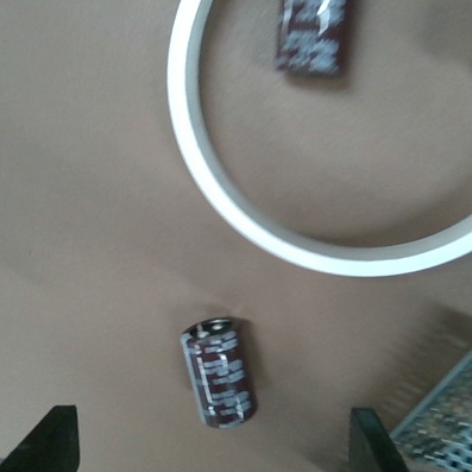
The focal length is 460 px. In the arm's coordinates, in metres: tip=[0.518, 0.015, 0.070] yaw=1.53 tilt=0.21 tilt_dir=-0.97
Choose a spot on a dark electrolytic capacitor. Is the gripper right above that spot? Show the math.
Dark electrolytic capacitor: pixel (211, 343)
Spot straight below the gripper: (240, 365)
Error right in the image ~ -0.013 m
Error up in the image ~ 0.011 m
Image right, in the arm's axes = (cos(yaw), sin(yaw)) = (cos(1.53), sin(1.53)) = (0.041, 0.999)
Image up, in the arm's axes = (-sin(yaw), cos(yaw)) = (-0.999, 0.041)
Move = error right * image right + error up * image up = -0.013 * (0.041, 0.999) + 0.011 * (-0.999, 0.041) = (-0.012, -0.013) m
Target = tip + move = (0.518, 0.015) + (-0.012, -0.013) = (0.506, 0.002) m
Distance to move = sqrt((-0.012)**2 + (-0.013)**2) = 0.018 m
Lined up (within 0.02 m)? 0.018 < 0.02, so yes
